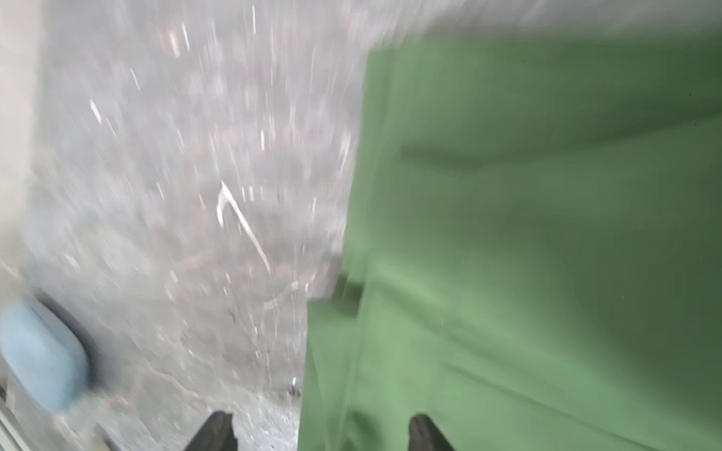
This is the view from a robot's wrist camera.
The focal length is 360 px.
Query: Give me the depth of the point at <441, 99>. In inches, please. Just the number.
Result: 7.3
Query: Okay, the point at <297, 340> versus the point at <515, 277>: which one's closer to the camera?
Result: point at <515, 277>
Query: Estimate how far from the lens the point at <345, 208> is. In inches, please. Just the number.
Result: 8.3
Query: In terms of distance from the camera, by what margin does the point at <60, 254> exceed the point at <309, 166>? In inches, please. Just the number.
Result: 5.6
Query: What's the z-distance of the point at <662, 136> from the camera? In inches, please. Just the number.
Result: 5.8
